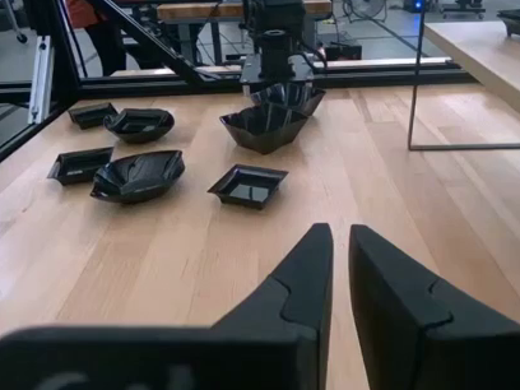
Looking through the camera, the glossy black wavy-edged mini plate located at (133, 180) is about 424 mm away.
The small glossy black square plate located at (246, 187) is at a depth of 429 mm.
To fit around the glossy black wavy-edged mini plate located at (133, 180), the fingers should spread 91 mm.
